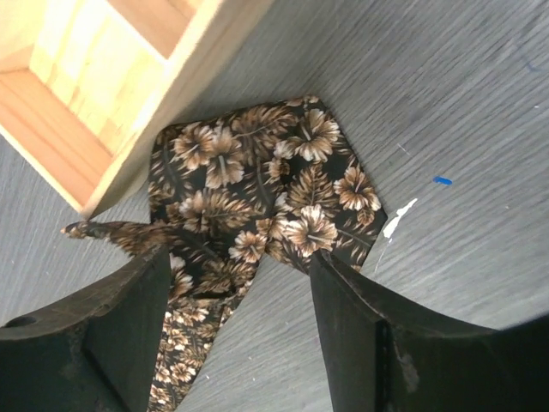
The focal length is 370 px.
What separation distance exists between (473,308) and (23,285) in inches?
16.42

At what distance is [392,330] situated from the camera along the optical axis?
0.07 meters

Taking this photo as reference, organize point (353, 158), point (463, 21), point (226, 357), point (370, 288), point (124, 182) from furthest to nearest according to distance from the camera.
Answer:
point (226, 357) > point (124, 182) > point (353, 158) > point (463, 21) > point (370, 288)

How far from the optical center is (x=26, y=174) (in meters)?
0.29

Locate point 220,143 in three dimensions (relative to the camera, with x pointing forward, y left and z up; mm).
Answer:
(177, 26, 30)

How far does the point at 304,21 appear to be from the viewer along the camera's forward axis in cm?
17.1

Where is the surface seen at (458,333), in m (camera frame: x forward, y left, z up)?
(0.066, -0.032, -0.022)

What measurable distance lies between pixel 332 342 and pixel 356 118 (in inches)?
4.30

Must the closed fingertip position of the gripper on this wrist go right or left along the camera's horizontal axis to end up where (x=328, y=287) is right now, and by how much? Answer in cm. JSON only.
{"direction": "right", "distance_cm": 3.1}

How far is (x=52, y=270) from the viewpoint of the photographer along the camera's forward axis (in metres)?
0.34

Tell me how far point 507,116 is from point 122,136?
20.9 cm

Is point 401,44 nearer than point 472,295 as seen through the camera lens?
Yes

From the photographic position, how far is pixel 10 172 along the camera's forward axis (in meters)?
0.30

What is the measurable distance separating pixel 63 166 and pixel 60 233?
0.12m

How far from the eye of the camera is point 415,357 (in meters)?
0.06

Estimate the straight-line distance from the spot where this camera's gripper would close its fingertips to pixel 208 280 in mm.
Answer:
60

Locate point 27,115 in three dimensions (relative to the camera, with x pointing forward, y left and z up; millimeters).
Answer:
(219, 154, 56)

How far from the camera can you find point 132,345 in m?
0.10

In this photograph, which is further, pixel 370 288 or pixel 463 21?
pixel 463 21

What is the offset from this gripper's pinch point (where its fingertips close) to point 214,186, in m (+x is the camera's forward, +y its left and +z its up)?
(0.036, 0.016, 0.030)

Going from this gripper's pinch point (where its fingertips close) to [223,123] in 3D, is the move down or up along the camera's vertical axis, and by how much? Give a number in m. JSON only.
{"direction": "up", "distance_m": 0.059}

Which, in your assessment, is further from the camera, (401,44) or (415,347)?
(401,44)

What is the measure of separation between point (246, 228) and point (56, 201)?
0.636 feet

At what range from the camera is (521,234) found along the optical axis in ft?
0.58

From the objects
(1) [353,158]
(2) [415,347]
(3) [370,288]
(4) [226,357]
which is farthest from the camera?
(4) [226,357]

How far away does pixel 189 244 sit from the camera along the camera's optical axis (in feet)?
0.62

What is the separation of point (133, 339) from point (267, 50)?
0.14 meters
